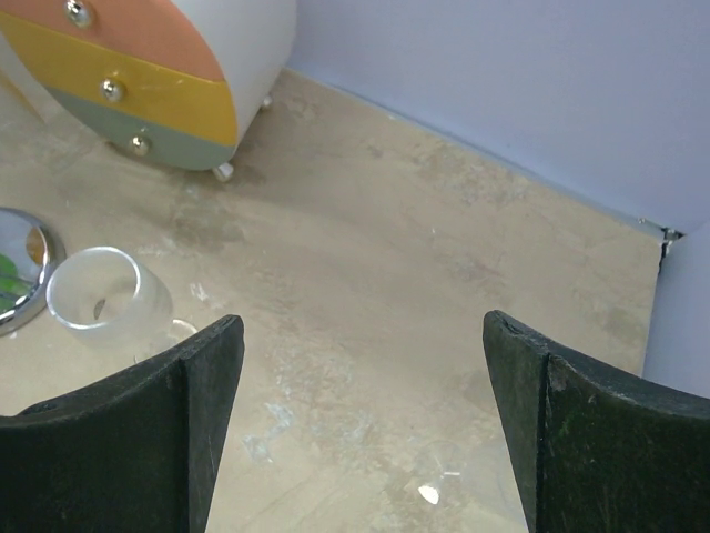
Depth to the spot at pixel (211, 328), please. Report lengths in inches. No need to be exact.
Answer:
around 5in
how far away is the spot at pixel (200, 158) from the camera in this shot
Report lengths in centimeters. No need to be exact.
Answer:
around 48cm
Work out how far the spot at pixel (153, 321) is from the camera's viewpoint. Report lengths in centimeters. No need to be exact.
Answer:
around 31cm
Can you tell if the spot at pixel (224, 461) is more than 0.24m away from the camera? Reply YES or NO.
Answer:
YES
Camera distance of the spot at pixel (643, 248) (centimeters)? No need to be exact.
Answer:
around 58cm
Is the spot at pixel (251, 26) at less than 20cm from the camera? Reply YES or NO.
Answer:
NO
